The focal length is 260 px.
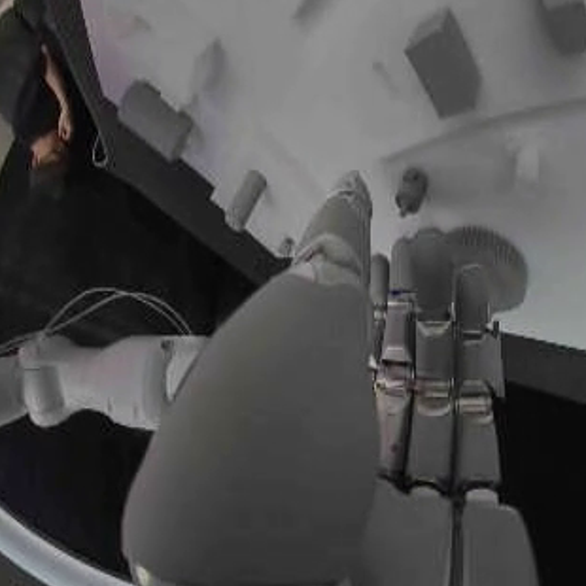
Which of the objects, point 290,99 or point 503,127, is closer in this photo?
point 503,127

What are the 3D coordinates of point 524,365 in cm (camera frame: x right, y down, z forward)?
(23.1, 5.4, 18.6)

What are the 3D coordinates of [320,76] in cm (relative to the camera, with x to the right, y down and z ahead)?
(1.1, -7.8, 10.1)

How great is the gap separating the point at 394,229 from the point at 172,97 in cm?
16.8

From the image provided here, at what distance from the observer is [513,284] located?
4.25 inches

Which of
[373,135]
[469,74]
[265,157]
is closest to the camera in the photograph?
[469,74]

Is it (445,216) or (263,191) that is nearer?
(445,216)

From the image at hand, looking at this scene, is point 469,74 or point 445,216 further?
point 445,216

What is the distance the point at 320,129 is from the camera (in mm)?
129

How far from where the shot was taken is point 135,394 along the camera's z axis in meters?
0.277

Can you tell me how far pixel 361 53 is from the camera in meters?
0.080

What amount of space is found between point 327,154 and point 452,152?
7.0 centimetres

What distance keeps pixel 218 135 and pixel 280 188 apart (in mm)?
65

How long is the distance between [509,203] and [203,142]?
230 millimetres

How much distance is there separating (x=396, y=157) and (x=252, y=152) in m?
0.100

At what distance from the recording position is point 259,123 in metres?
0.154

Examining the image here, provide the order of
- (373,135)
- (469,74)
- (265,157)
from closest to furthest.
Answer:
(469,74)
(373,135)
(265,157)

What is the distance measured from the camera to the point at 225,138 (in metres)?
0.190

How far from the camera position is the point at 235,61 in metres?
0.120

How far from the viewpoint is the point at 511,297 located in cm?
11.5

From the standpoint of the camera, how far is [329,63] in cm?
9.2

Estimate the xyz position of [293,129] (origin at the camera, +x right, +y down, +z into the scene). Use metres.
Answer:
(0.000, -0.077, 0.141)

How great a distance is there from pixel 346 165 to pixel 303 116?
3.3 centimetres
